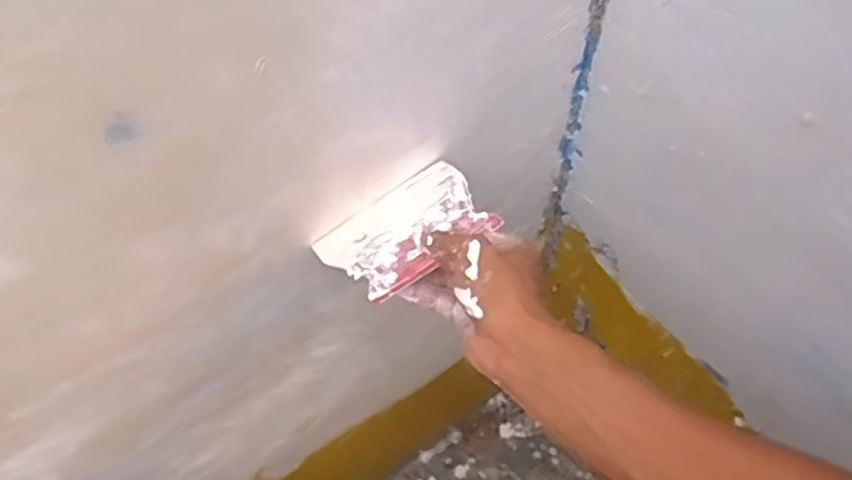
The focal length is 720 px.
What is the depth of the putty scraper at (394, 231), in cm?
53.6
